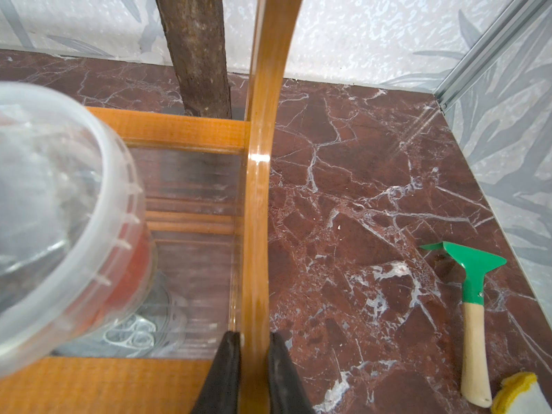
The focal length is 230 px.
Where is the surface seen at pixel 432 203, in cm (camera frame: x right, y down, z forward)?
(22.8, -0.5, 37.3)

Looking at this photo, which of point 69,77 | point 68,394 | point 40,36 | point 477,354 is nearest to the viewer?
point 68,394

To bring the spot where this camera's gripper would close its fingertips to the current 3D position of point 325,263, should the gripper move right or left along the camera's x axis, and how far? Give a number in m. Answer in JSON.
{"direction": "right", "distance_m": 0.069}

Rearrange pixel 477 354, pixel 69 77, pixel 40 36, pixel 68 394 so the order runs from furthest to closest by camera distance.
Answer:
1. pixel 40 36
2. pixel 69 77
3. pixel 477 354
4. pixel 68 394

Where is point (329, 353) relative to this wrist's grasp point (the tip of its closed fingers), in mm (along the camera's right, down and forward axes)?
(65, 92, 156)

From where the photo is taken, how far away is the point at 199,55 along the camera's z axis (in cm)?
20.5

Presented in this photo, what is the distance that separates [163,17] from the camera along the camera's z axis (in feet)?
0.608

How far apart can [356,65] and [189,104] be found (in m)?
0.373

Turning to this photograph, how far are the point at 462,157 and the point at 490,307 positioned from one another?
0.232m

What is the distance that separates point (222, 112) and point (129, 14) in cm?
27.5

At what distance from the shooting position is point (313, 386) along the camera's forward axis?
0.233 meters

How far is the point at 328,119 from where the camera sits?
410 millimetres

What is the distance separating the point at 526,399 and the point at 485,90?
1.507 ft

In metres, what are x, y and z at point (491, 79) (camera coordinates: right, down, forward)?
(0.385, -0.214, 0.470)

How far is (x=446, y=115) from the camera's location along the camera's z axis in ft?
1.817

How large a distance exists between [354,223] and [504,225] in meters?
0.299

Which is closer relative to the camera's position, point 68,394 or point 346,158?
point 68,394

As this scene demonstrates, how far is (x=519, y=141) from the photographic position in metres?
0.428

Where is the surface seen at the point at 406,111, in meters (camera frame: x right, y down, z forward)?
(0.236, -0.165, 0.461)

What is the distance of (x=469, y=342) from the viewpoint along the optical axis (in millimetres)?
266

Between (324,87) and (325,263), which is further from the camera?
(324,87)

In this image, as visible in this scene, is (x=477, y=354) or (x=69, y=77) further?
(x=69, y=77)

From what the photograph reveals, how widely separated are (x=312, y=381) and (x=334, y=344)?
4.2 cm

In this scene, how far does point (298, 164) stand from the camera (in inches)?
13.96

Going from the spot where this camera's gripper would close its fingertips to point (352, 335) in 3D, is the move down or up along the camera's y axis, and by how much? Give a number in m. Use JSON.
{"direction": "down", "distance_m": 0.080}

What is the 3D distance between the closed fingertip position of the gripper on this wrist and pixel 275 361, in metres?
0.023

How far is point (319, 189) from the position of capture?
341 mm
